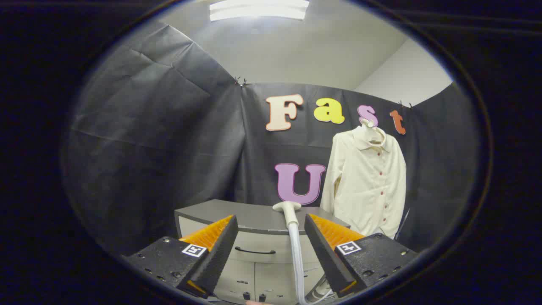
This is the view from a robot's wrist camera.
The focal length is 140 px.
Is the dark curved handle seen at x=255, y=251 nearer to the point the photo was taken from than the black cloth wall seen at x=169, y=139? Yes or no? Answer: yes
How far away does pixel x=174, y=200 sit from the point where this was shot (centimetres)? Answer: Somewhere near 45.6 centimetres.
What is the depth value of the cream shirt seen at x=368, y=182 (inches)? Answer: It's 18.3 inches away.
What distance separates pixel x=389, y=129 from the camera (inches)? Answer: The depth is 35.3 inches.
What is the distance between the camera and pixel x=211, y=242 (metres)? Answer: 0.090 metres.
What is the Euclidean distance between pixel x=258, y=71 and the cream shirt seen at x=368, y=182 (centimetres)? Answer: About 250.8 centimetres apart.
